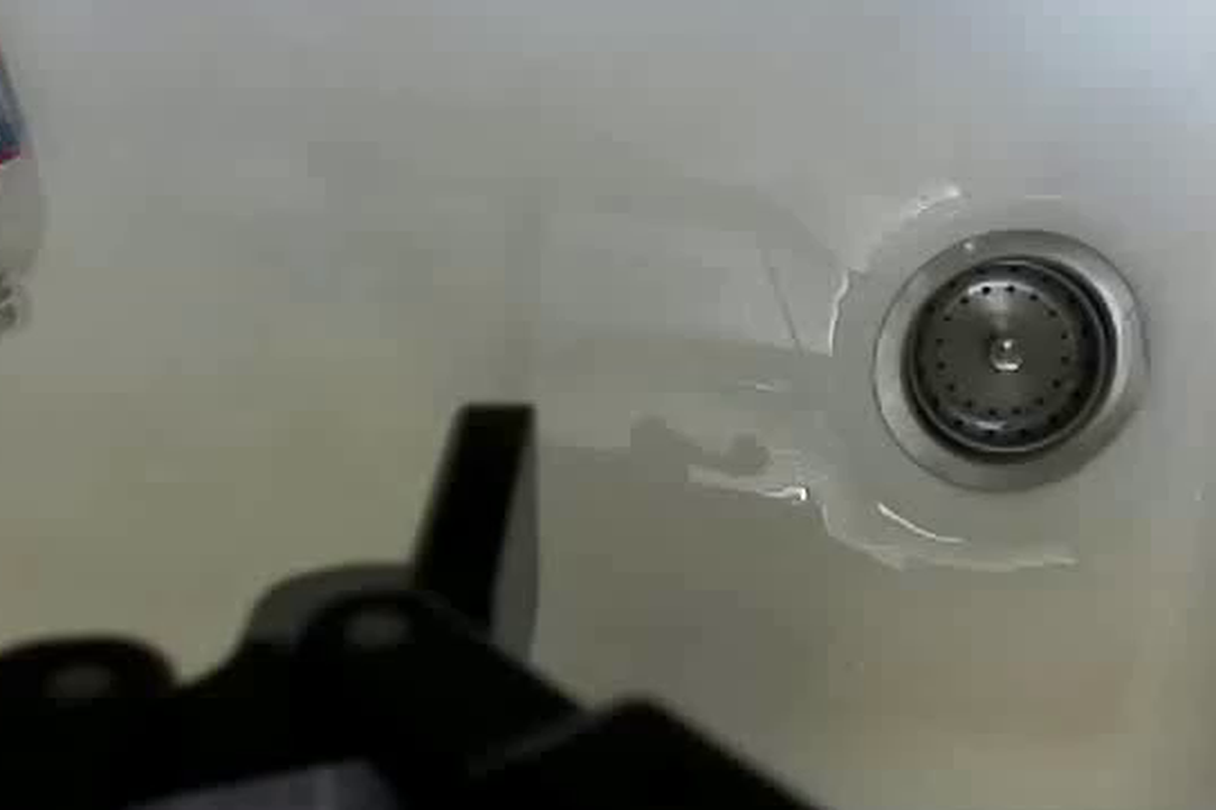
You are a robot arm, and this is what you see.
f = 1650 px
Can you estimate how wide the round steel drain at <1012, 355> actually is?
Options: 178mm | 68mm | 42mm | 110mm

110mm

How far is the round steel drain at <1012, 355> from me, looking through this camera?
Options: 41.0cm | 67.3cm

67.3cm

